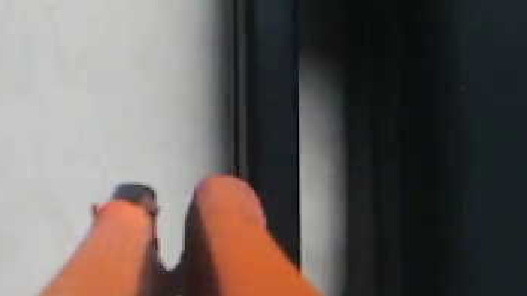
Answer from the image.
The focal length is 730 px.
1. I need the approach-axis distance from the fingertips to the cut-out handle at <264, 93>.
5.7 centimeters
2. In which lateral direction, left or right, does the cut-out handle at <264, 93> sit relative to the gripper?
right
